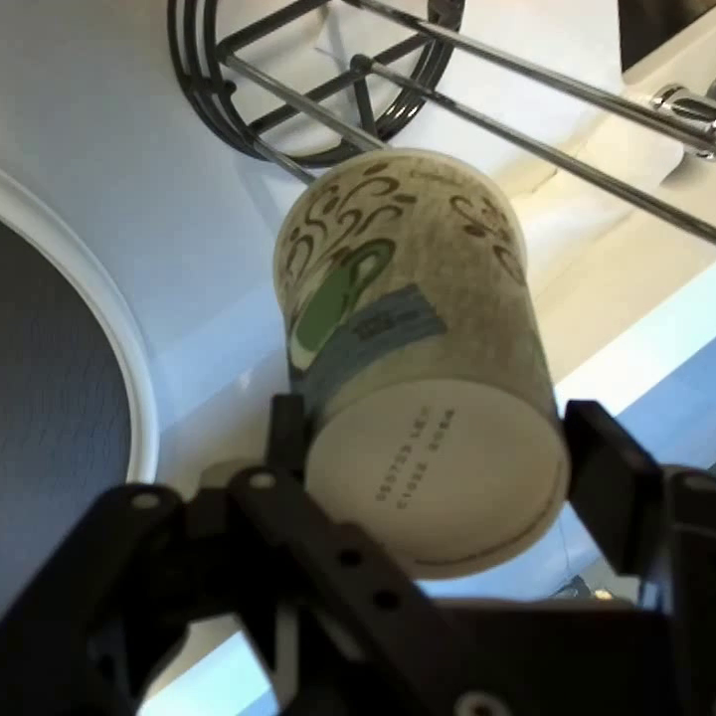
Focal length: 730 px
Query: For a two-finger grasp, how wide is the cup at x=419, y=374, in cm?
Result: 5.8 centimeters
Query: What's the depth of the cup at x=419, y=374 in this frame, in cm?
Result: 15.0 centimeters
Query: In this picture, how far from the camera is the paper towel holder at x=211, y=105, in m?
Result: 0.379 meters
